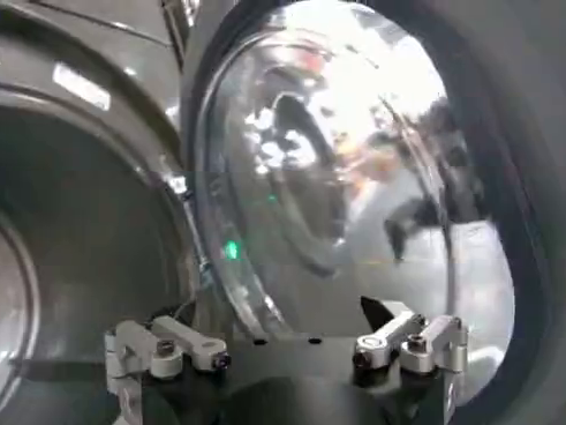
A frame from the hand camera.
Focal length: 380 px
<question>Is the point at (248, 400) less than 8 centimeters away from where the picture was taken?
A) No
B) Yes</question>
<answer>A</answer>
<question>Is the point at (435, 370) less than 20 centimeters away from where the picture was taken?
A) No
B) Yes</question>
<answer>B</answer>
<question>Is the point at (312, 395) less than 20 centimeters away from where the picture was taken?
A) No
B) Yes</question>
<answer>B</answer>
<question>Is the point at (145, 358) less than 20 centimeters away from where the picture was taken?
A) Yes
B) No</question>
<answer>A</answer>
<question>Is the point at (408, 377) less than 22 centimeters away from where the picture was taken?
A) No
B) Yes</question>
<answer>B</answer>
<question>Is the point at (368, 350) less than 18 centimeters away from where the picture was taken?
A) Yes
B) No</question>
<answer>A</answer>
